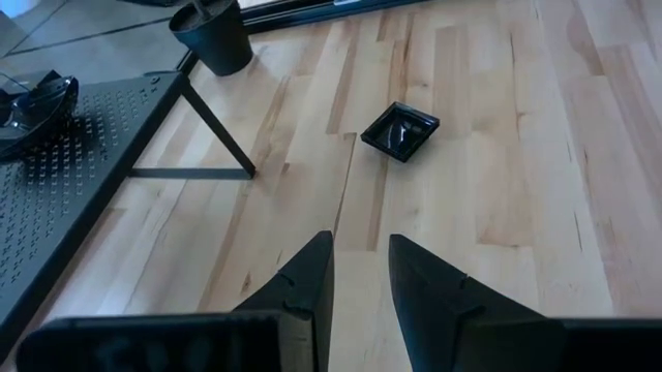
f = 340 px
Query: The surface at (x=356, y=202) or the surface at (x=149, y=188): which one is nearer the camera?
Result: The surface at (x=356, y=202).
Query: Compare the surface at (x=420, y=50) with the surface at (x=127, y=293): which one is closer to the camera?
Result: The surface at (x=127, y=293).
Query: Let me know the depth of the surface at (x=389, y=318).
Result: ~278 mm.
